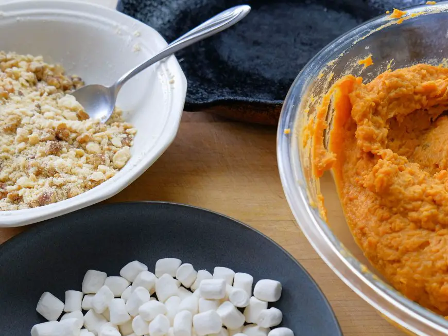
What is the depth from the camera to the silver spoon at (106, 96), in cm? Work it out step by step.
Opposite edges: (78, 102), (250, 10)
True span parallel to the image plane ≈ 11.9 cm
Span in the image = √((250 − 78)² + (102 − 10)²) = 195 px
Focal length ≈ 890 px
Distance from the camera = focal length × true span / span in the image = 890 × 11.9 / 195 = 54.3 cm
